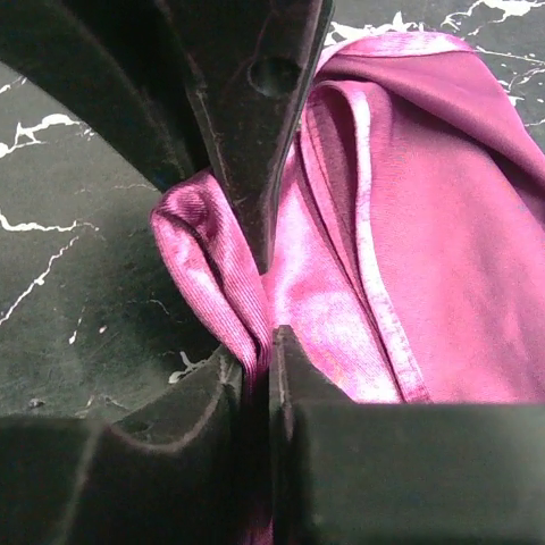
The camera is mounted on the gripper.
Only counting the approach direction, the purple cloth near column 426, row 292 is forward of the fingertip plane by 0.020 m.
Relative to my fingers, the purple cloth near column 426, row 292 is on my right.
